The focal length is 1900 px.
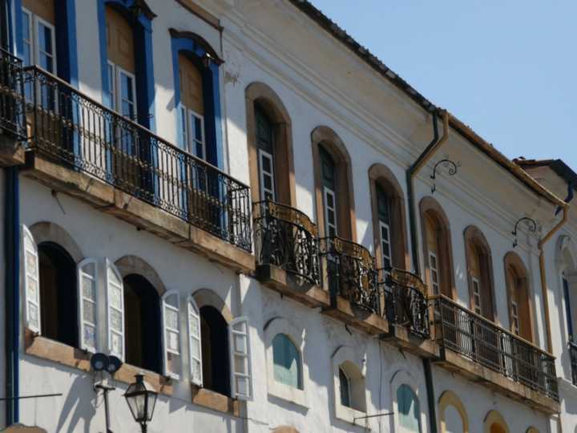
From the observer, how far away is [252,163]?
79.4 feet

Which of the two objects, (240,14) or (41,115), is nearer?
(41,115)

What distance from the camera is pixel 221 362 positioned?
2216cm

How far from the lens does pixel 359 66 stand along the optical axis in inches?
1067

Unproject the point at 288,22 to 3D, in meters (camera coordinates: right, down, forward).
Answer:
(-0.01, -2.57, 25.22)

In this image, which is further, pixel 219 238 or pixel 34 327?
pixel 219 238

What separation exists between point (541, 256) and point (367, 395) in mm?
9386

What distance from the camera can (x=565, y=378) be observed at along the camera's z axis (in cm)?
3362

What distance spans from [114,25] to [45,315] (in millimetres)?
4235

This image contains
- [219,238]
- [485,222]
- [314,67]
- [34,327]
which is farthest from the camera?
[485,222]

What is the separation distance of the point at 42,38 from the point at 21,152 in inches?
86.6

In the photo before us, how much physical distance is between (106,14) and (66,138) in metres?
2.46

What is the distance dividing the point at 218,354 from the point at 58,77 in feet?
13.2

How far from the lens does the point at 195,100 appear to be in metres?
23.3

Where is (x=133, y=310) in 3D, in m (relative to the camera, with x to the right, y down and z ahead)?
(-1.68, 1.02, 20.66)

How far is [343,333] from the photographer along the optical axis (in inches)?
1001

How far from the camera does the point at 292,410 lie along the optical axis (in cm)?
2362

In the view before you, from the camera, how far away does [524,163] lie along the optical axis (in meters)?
35.0

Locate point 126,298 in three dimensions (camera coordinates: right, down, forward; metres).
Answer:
(-1.75, 0.88, 20.50)

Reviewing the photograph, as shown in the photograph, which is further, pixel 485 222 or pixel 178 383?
pixel 485 222

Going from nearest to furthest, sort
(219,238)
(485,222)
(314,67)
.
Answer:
(219,238)
(314,67)
(485,222)

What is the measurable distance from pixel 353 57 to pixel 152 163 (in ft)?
21.1

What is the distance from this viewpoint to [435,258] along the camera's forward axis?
98.5ft
